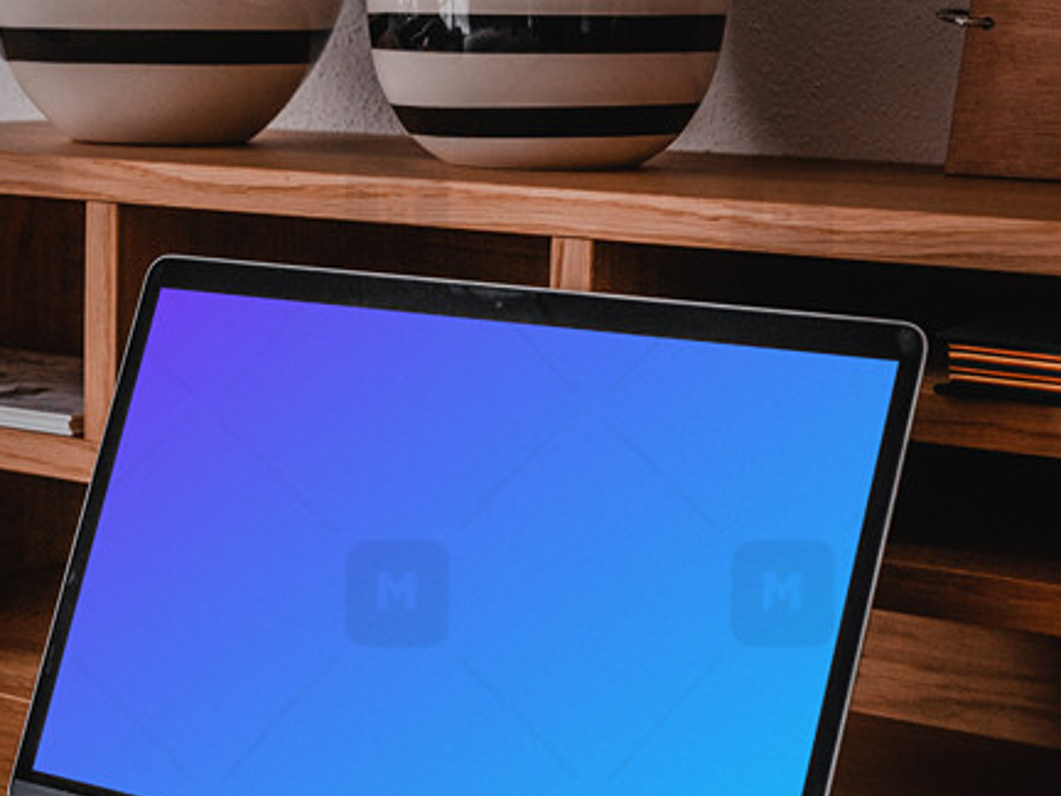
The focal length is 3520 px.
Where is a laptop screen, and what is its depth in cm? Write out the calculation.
Position in the image: (472, 588)
Endpoints: (74, 571), (846, 595)
Apparent span = sqrt((846 - 74)**2 + (595 - 571)**2) = 772 px
True span ~ 27.7 cm
Depth = focal length * true span / apparent span = 3520 * 27.7 / 772 = 126.3 cm
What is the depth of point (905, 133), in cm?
159.8
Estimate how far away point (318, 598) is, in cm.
130.6
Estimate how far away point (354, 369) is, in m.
1.334
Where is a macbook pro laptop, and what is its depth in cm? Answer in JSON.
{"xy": [354, 755], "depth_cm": 127.3}
